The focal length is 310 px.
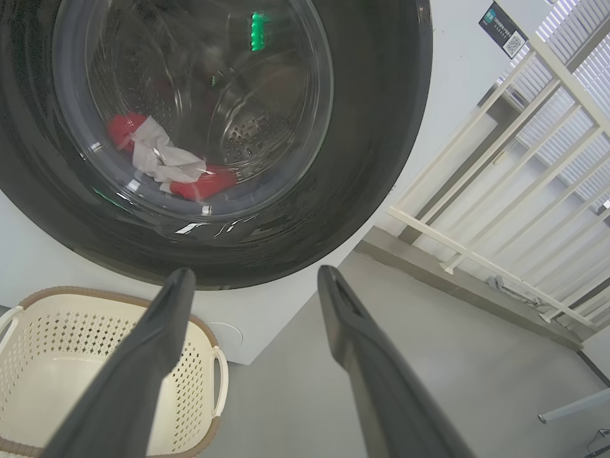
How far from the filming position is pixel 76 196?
327 mm

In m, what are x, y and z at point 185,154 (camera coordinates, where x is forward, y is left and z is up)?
(0.433, 0.175, 0.108)

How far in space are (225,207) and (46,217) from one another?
214mm

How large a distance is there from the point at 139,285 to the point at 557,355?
1927 millimetres

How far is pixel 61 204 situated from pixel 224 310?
0.293 meters

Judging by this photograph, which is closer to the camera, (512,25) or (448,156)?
(512,25)

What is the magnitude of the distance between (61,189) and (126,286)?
0.608ft

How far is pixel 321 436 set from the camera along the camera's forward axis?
0.632 metres

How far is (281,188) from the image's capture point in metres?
0.391

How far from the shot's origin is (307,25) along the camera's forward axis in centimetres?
30.8

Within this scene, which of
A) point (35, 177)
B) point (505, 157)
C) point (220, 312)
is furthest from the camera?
point (505, 157)

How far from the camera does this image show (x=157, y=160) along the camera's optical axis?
0.415 m

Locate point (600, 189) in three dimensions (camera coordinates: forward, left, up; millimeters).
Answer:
(1531, -1361, 184)

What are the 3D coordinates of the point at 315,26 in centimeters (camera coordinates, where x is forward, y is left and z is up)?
(30.5, -1.1, 20.3)

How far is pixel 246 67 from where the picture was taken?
36.0cm

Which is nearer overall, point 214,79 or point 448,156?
point 214,79

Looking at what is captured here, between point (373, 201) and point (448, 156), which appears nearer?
point (373, 201)

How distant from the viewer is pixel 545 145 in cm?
138.4

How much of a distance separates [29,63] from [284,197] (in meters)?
0.298

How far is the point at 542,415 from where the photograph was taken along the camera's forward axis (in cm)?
111.0

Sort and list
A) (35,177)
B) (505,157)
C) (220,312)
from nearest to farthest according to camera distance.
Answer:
(35,177) < (220,312) < (505,157)

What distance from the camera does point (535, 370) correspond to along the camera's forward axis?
4.427 feet

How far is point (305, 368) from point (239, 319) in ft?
0.967
